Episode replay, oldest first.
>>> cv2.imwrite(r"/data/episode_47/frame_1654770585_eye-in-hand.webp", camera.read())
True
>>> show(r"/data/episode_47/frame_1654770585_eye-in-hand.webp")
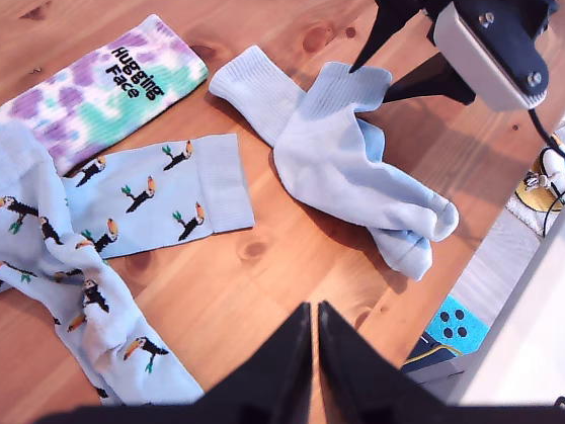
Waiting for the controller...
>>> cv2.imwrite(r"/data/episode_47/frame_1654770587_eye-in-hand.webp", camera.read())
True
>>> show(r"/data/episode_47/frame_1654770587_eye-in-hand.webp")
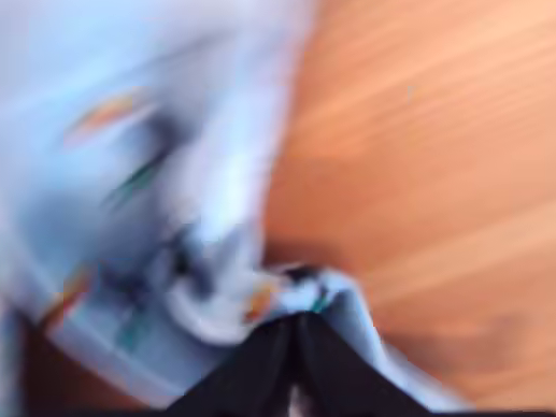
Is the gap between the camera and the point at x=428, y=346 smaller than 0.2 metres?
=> Yes.
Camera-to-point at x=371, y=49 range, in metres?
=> Somewhere near 0.113 metres.
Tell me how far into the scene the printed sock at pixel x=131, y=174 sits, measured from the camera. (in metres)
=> Its depth is about 0.116 metres.
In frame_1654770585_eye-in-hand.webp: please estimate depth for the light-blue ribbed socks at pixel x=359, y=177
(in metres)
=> I'd estimate 0.358 metres.
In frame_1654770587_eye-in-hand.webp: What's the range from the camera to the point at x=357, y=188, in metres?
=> About 0.124 metres.
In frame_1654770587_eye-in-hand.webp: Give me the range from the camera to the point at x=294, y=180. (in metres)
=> I'd estimate 0.125 metres.
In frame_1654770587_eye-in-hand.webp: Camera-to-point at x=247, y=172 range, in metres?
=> About 0.117 metres from the camera.
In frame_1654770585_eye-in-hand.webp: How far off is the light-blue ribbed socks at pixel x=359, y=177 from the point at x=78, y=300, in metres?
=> About 0.216 metres apart.
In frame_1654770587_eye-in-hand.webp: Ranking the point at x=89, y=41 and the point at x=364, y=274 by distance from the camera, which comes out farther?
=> It's the point at x=364, y=274.
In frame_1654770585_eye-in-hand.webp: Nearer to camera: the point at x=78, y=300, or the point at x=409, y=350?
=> The point at x=78, y=300 is closer.
